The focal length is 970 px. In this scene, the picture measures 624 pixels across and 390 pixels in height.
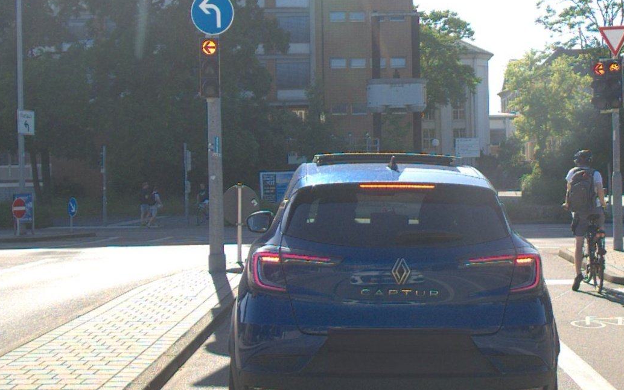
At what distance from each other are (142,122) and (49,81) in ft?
16.3

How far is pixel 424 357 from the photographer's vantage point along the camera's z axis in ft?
16.4

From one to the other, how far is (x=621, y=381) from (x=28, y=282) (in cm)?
1027

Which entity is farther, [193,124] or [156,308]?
[193,124]

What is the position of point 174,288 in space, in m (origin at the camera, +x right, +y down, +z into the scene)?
(-1.62, 1.05, 11.73)

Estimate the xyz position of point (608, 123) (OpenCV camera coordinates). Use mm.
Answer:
(11719, -2697, 37827)

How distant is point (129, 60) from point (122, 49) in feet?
2.16

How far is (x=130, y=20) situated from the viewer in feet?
167

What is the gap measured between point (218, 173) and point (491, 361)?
55315 millimetres

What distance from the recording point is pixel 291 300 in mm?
4919

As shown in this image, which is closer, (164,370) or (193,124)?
(164,370)

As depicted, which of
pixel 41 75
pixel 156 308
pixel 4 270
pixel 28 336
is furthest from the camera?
pixel 41 75

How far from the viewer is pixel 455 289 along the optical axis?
4.86 meters

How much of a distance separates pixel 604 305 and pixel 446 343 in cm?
667

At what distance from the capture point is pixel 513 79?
253 feet

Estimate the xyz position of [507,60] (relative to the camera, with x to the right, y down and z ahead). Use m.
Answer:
(15.71, -10.35, 77.46)

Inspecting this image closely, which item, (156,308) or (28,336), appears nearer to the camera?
(28,336)

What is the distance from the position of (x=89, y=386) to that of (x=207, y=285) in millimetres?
5498

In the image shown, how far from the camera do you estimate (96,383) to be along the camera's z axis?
6.63 m

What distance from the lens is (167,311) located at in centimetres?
995

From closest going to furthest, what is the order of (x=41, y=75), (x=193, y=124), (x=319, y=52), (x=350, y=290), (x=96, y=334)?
(x=350, y=290) → (x=96, y=334) → (x=41, y=75) → (x=193, y=124) → (x=319, y=52)

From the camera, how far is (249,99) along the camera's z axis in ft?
211

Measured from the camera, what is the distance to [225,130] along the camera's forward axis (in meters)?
53.9
